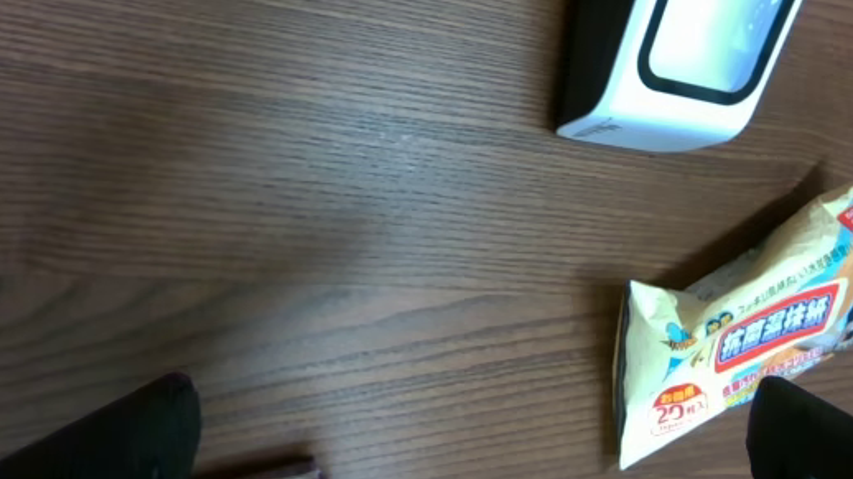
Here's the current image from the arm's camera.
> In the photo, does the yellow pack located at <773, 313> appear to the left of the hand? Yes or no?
No.
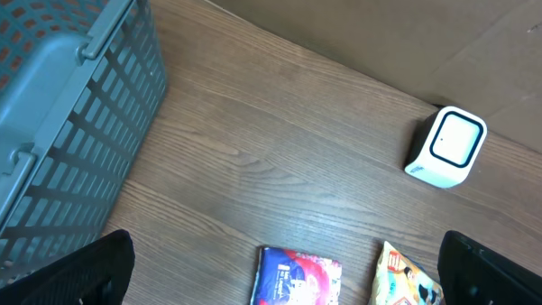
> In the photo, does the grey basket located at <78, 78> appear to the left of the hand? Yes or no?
Yes.
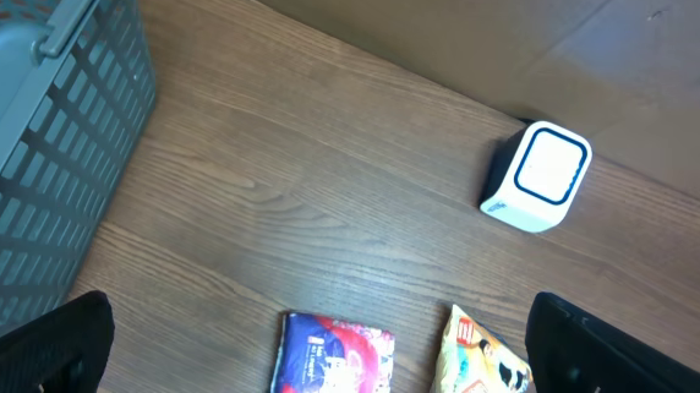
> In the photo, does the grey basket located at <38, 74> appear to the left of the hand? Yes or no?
Yes.
